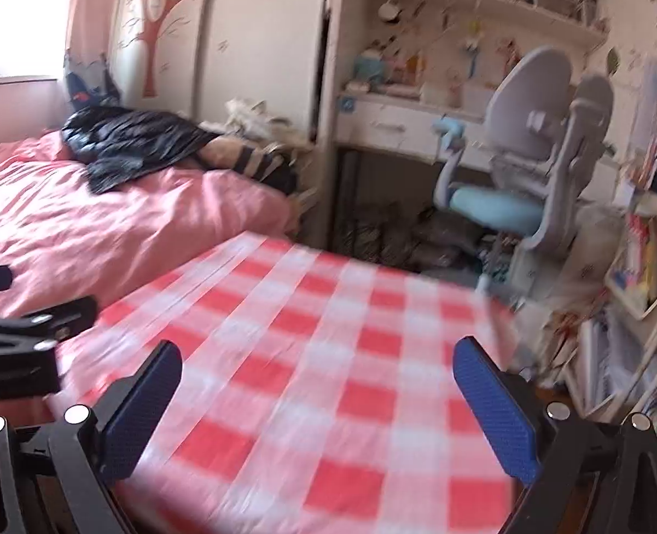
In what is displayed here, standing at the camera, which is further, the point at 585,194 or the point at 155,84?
the point at 155,84

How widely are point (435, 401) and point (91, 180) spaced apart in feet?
2.689

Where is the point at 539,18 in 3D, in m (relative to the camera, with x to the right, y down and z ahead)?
(1.036, -1.168, 1.039)

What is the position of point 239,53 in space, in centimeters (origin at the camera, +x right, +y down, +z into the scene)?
(-37.4, -90.4, 118.8)

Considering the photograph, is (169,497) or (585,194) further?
(585,194)

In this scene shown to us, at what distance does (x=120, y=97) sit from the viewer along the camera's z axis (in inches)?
50.44

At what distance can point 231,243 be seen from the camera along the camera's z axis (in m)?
0.628

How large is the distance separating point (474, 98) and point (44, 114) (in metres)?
2.110

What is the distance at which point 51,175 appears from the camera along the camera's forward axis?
2.152ft

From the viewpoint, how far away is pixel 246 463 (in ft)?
0.773

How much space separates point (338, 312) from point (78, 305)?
36.8cm

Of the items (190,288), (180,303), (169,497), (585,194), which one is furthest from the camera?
(585,194)

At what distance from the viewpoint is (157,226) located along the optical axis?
0.544 meters

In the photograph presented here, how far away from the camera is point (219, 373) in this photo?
327mm

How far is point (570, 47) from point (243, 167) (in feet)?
6.003

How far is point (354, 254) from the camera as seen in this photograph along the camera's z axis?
1621mm

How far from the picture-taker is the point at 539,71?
22.41 inches

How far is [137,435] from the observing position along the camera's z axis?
0.074m

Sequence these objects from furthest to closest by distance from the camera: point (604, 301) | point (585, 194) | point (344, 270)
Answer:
1. point (585, 194)
2. point (604, 301)
3. point (344, 270)

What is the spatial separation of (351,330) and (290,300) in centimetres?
10.5

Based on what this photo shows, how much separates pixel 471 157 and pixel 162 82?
1.429m

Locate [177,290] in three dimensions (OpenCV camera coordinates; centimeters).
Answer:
(-21.9, 3.6, 45.5)

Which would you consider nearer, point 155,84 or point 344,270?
point 344,270
